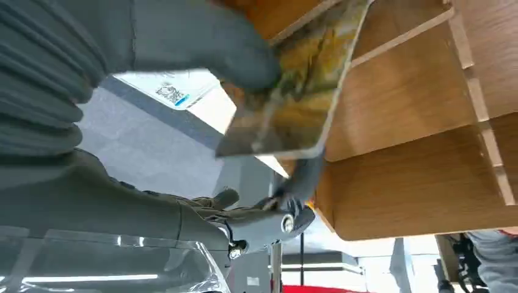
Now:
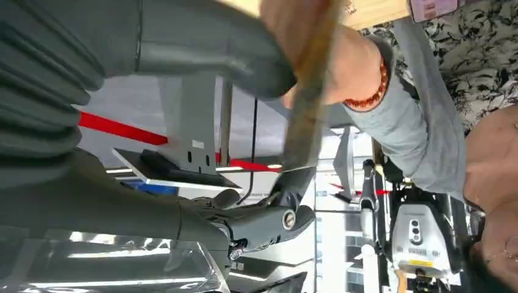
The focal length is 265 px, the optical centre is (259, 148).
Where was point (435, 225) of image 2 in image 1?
out of view
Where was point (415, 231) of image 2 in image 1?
out of view
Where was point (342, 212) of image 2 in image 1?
out of view
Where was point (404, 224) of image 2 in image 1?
out of view
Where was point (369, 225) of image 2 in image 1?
out of view
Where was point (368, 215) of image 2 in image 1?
out of view
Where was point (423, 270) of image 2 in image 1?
out of view
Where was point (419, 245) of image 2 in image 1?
out of view
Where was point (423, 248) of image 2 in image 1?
out of view
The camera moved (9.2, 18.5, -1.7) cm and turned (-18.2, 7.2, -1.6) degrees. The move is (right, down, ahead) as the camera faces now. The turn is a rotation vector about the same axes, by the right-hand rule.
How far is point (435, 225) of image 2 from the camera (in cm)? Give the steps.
Match in image 1: out of view, so can't triangulate
Estimated depth ≈ 143.5 cm
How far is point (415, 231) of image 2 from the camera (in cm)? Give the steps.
Match in image 1: out of view, so can't triangulate
Estimated depth ≈ 145.9 cm
